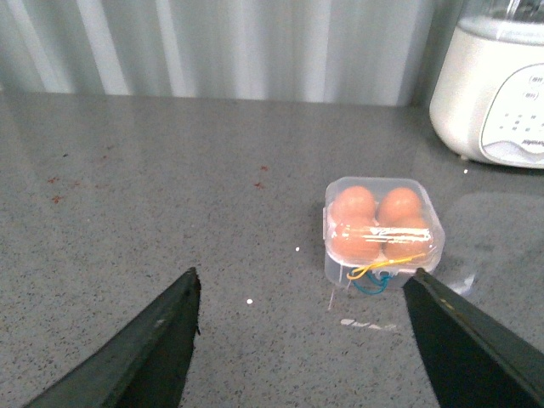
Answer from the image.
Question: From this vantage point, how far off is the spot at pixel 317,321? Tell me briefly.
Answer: The spot at pixel 317,321 is at a depth of 28.5cm.

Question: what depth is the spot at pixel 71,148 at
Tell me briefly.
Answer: Relative to the camera, the spot at pixel 71,148 sits at a depth of 54.9cm.

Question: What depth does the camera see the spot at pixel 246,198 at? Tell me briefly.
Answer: The spot at pixel 246,198 has a depth from the camera of 43.1cm.

